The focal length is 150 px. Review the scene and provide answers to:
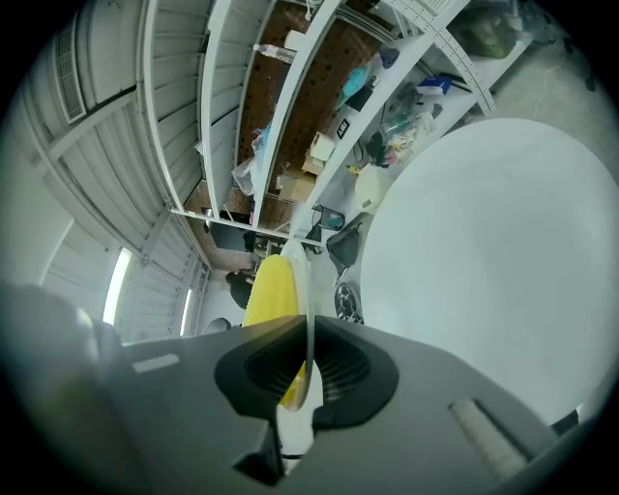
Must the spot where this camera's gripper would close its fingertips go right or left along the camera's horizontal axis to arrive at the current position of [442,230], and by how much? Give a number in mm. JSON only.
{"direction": "right", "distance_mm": 224}

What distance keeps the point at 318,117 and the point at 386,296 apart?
1452mm

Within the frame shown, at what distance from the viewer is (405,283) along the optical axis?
0.24 m

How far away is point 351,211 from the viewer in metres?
1.29

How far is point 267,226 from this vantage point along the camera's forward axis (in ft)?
8.21

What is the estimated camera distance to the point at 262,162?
84.0 centimetres

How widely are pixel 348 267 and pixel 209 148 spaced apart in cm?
148.2

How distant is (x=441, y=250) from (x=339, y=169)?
1475 millimetres

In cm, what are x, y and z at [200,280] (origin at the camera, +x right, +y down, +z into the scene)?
(-377.3, 120.9, 421.4)

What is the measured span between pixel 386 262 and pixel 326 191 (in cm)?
157.7

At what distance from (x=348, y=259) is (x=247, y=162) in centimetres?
123.7

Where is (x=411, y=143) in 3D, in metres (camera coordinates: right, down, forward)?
(0.644, -0.656, 0.713)

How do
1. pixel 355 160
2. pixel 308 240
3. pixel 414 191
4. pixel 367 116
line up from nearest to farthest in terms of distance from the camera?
pixel 414 191, pixel 367 116, pixel 355 160, pixel 308 240

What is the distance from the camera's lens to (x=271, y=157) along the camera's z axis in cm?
80.6

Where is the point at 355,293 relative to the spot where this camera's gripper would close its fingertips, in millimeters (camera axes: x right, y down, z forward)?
(371, 342, 1035)

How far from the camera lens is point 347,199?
1365 mm

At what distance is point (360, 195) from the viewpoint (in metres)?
0.85

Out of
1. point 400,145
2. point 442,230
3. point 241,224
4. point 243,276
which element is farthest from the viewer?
point 243,276

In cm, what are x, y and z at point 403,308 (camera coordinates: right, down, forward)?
(17.2, 11.8, 23.3)

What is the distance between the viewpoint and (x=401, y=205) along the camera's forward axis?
27.5 cm

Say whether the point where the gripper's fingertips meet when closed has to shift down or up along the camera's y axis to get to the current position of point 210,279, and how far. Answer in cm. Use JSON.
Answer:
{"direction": "down", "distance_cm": 119.3}

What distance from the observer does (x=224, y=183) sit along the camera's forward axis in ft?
4.25

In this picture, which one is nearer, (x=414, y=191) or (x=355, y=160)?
(x=414, y=191)

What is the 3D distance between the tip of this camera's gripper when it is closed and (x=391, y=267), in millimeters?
244

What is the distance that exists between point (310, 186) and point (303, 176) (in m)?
0.09

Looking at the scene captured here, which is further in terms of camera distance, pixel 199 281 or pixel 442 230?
pixel 199 281

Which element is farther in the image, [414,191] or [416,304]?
[414,191]
